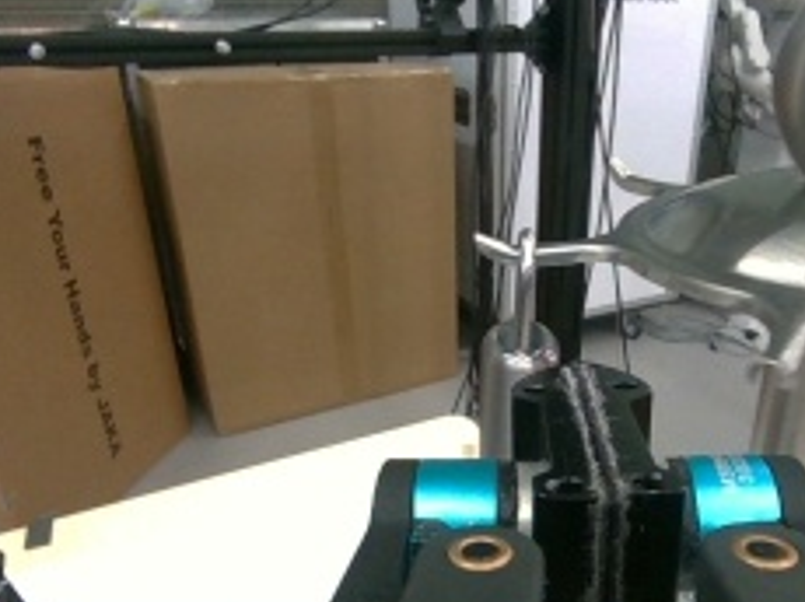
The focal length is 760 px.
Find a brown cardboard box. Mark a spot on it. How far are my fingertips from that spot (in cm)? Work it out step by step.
Where the fingertips would meet: at (558, 457), depth: about 11.2 cm
Brown cardboard box: at (302, 148), depth: about 183.1 cm
Ahead = object depth - fingertip depth = 183.1 - 11.2 = 171.9 cm
Right of the fingertips: about -47.8 cm
Down from the fingertips: about -61.8 cm
Straight-line distance = sqrt(ahead^2 + right^2 + down^2) = sqrt(171.9^2 + (-47.8)^2 + (-61.8)^2) = 188.8 cm
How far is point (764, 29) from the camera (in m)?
2.628
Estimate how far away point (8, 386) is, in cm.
140.8
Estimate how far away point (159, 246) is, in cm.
185.1
